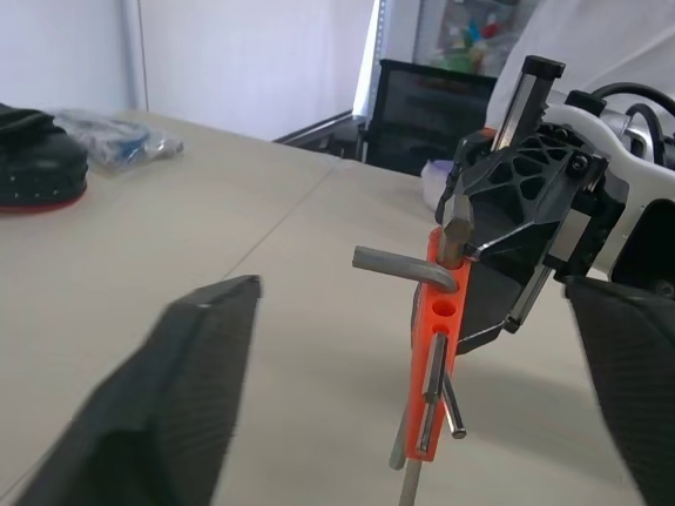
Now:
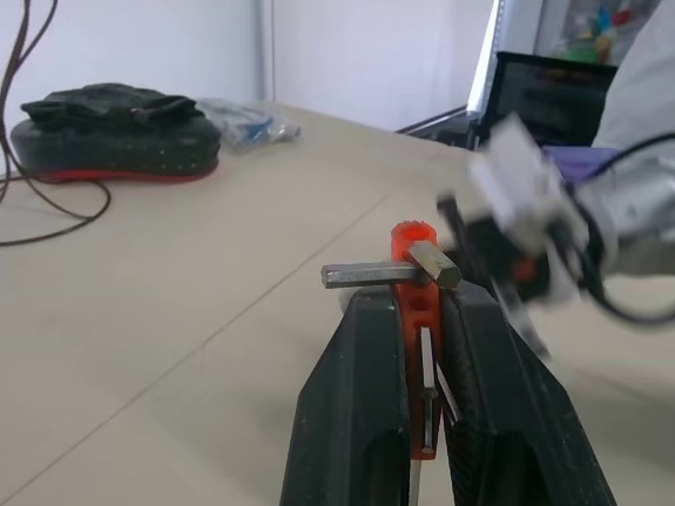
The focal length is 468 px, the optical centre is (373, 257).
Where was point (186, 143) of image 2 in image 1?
[43, 167]
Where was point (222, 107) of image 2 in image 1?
[87, 120]
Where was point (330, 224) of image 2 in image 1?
[225, 253]
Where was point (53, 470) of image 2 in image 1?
out of view
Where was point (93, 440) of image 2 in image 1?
out of view
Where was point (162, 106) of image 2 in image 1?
[10, 123]
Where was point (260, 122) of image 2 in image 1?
[135, 138]
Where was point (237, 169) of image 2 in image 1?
[109, 194]
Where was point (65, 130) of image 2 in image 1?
out of view
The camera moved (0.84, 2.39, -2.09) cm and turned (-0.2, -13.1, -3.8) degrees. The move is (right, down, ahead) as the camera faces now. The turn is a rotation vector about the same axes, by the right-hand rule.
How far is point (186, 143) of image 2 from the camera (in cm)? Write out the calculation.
Match in image 1: (43, 167)
Lens distortion: too large to triangulate
Depth by eye ≈ 55.4 cm
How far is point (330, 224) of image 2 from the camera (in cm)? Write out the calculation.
Match in image 1: (225, 253)
Lens distortion: small
With the camera's turn undone = (225, 253) rotated by (0.2, 13.1, 3.8) degrees = (337, 246)
Disparity in y = 246 − 224 = 22 px
Pixels from centre = 246 − 257 = -11 px
Depth = (focal length × move down − pixels from centre × move ahead) ÷ disparity = (468 × 2.39 − (-11) × (-2.09)) ÷ 22 = (1118.52 − 22.99) ÷ 22 = 1095.53 ÷ 22 = 49.8 cm
